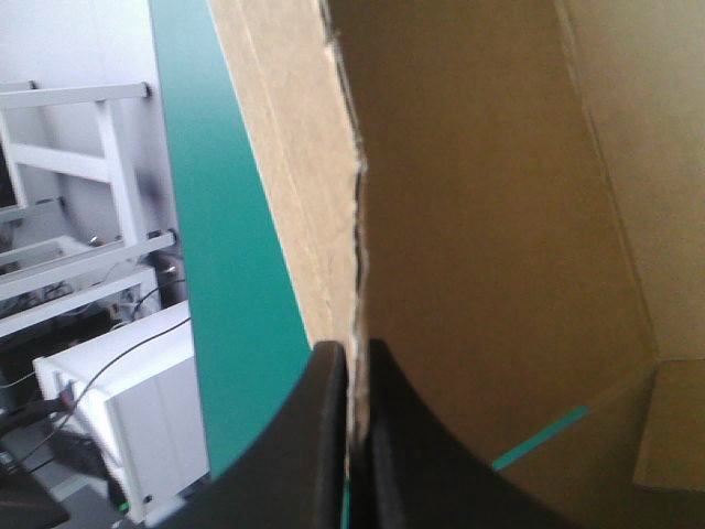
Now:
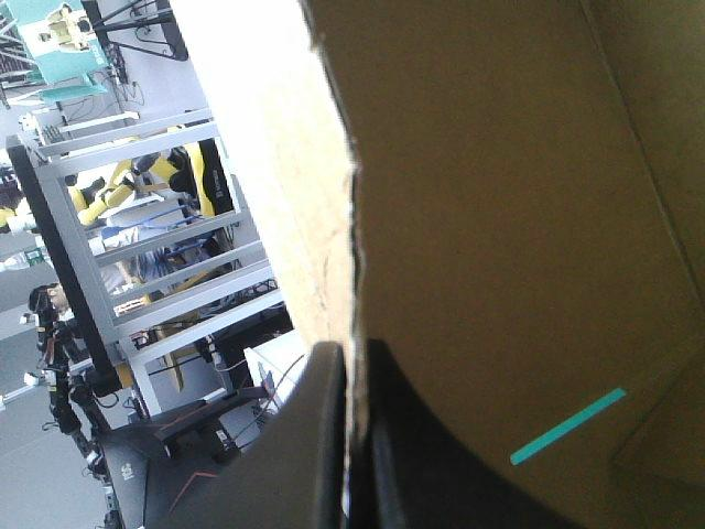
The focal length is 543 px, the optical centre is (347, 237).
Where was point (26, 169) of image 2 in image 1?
out of view
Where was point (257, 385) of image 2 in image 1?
[51, 398]
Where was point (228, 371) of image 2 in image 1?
[9, 388]
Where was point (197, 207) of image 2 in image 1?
out of view
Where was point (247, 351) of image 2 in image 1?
[38, 361]
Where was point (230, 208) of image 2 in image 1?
[14, 203]
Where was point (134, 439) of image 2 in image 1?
out of view
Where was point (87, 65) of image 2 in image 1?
out of view
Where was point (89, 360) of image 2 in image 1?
out of view
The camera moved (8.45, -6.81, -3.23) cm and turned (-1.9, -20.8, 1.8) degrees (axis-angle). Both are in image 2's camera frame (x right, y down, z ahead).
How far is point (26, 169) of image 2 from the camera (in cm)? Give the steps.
Match in image 1: out of view, so can't triangulate
Depth ≈ 157.5 cm
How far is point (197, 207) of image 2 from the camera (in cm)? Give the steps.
Match in image 1: out of view, so can't triangulate
Depth ≈ 343.2 cm
